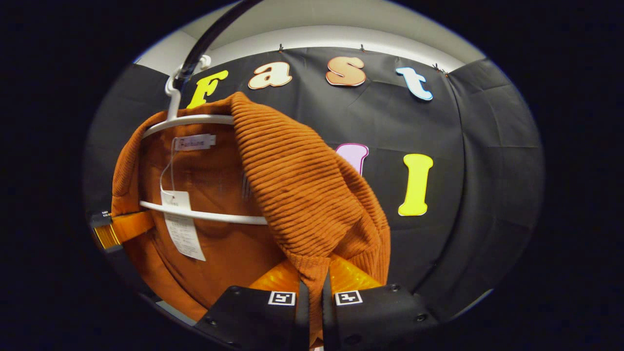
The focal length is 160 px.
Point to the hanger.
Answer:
(190, 119)

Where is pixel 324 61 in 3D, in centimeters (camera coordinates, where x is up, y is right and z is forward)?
(68.7, 6.0, 58.0)

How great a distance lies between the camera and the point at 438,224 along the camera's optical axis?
1.762 ft

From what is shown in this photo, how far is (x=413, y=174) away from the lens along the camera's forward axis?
0.550 meters

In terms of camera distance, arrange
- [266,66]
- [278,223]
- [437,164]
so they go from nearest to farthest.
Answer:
1. [278,223]
2. [437,164]
3. [266,66]

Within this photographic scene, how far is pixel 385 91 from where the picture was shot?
560mm

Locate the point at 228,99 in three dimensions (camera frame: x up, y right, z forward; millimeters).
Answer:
(66, -61, 87)

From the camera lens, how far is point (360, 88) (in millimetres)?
570

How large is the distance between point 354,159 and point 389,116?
28.4 cm

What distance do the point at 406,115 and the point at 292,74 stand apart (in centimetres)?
58.1

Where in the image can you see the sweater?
(302, 180)

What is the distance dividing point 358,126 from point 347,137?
3.03 inches

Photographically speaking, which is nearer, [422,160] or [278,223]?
[278,223]

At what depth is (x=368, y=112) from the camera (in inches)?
22.41

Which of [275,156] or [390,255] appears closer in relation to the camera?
[275,156]

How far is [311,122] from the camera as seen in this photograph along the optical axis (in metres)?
0.584

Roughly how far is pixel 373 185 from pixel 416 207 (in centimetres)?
23.9

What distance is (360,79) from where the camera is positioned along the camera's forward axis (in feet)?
1.858

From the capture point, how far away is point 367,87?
1.860 ft
